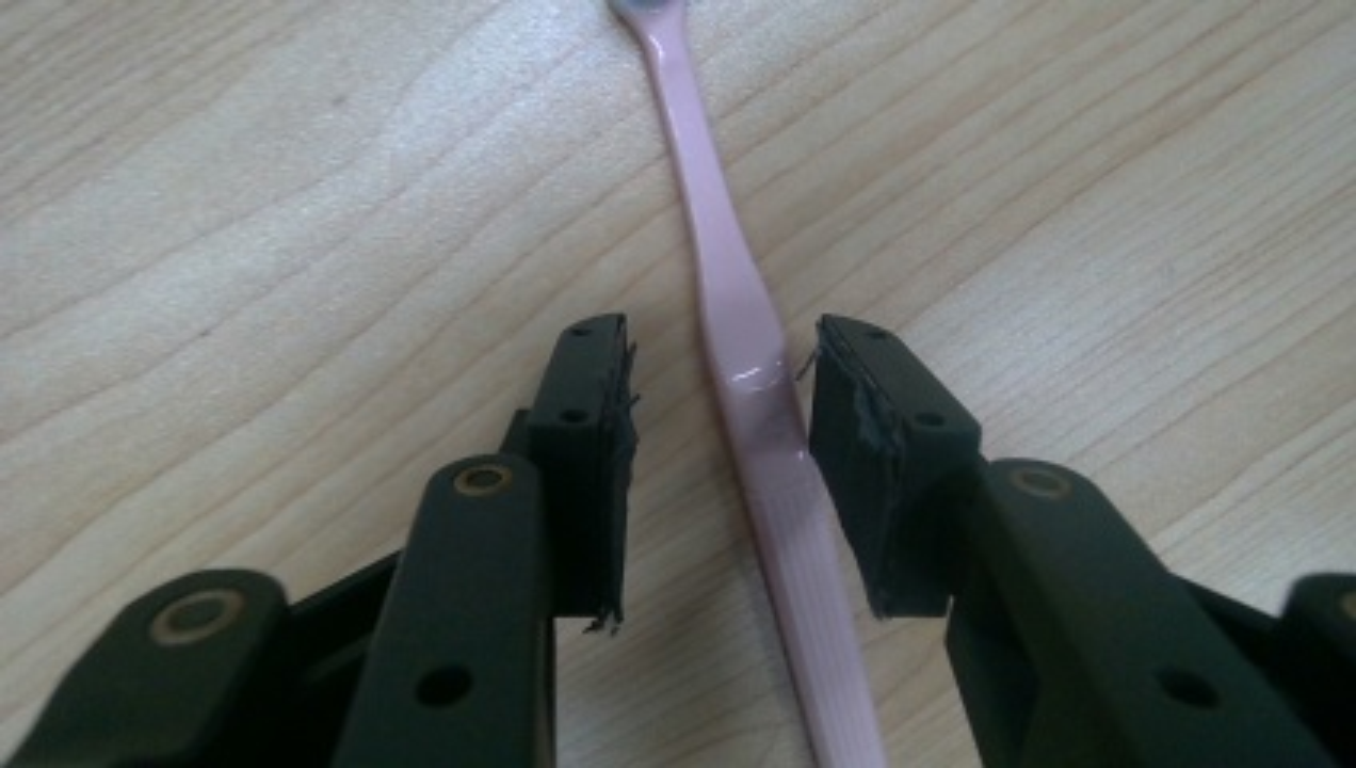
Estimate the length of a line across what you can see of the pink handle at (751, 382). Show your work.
True size: about 1.2 cm
Endpoints: (717, 392), (788, 373)
Size in the image = sqrt((788 - 717)^2 + (392 - 373)^2) = 73 px
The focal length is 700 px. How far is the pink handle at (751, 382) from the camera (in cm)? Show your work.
Distance = focal length * true size / size in the image = 700 * 1.2 / 73 = 11.5 cm
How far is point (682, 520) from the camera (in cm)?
12.2
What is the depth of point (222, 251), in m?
0.102
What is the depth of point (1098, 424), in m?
0.130
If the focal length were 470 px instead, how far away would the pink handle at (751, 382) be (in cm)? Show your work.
Distance = focal length * true size / size in the image = 470 * 1.2 / 73 = 7.7 cm
